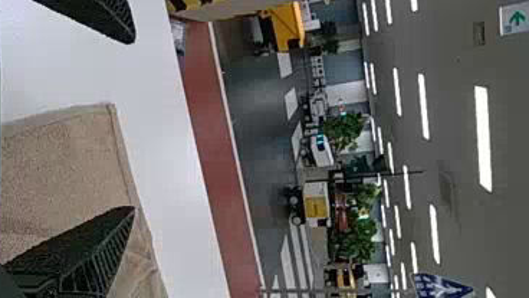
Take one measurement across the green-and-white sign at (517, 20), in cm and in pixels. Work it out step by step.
Real span ≈ 22.6 cm
Endpoints: (515, 4), (519, 33)
Span in pixels = √((519 - 515)² + (33 - 4)²) = 29 px
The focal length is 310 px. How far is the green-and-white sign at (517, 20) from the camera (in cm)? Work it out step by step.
Depth = focal length · real span / span in pixels = 310 · 22.6 / 29 = 241.6 cm
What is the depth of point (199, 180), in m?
0.534
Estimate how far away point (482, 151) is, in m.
3.705
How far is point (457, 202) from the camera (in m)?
4.885
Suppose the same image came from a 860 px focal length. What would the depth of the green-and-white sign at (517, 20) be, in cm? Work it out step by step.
Depth = focal length · real span / span in pixels = 860 · 22.6 / 29 = 670.2 cm
